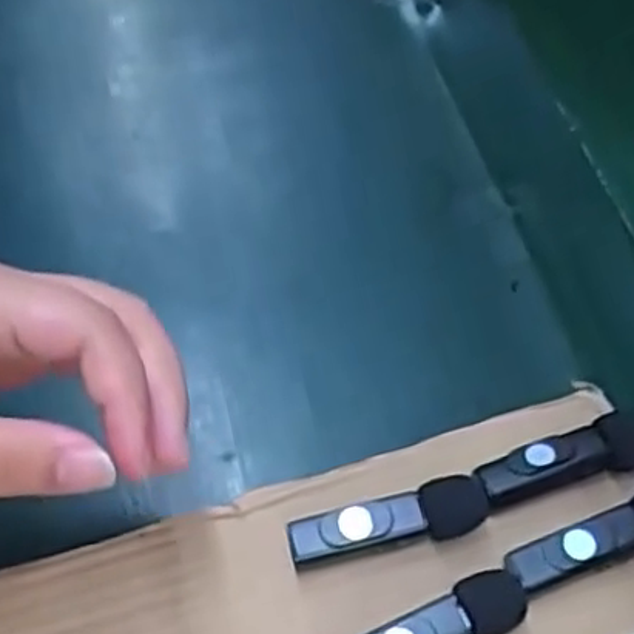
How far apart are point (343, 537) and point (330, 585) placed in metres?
0.019

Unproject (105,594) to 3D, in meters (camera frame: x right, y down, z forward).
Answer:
(-0.070, 0.092, 0.315)

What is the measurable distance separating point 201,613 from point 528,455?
12.0 cm

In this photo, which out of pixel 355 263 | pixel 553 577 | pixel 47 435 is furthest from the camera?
pixel 355 263

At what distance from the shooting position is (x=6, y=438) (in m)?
0.248

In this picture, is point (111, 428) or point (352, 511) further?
point (352, 511)

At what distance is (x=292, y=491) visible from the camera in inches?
13.18

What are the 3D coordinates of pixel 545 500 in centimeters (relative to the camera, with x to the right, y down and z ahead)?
(7.8, 6.3, 33.1)

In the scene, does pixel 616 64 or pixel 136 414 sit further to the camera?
pixel 616 64

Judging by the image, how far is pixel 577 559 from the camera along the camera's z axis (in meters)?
0.307

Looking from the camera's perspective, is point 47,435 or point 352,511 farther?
point 352,511

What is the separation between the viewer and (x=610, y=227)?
46.6cm

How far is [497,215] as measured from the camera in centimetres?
45.5

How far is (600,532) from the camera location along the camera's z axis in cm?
31.3

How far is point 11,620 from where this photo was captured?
31.0cm

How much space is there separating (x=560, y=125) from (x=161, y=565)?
310mm

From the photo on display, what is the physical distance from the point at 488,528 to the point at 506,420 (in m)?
0.041

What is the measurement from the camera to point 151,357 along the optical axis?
28.2 centimetres

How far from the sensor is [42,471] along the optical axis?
25.2cm

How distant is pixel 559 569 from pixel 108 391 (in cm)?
15.3

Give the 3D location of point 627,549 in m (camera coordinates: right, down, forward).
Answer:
(0.098, 0.074, 0.310)

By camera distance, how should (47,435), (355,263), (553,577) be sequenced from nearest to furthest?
(47,435) < (553,577) < (355,263)
